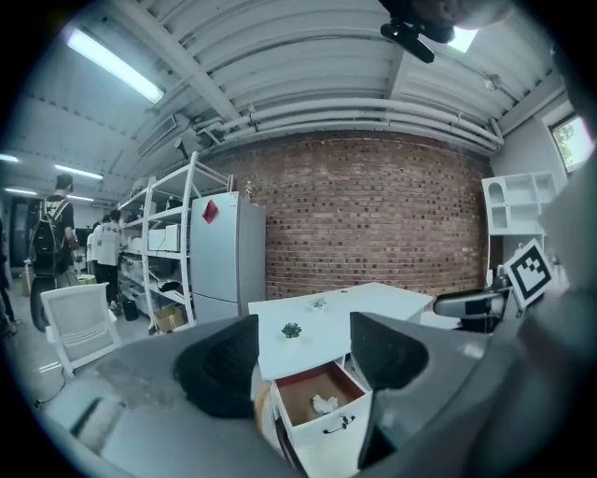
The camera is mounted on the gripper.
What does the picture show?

It shows a gripper's view of an open drawer by a white table in a room with a brick wall, a fridge, shelves and a few people.

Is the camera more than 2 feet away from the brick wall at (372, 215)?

yes

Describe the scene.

A wide fisheye view shows an indoor room with a brick wall, a fridge, white shelving and a white table with small green plants on it. Two dark gripper fingers are in the foreground, with an open drawer between them holding a crumpled white item. People are standing on the left near the shelves, and a black-and-white square marker is on the right.

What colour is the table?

The table is white.

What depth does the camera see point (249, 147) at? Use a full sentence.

Along the camera's viewing axis, point (249, 147) is 5 feet out.

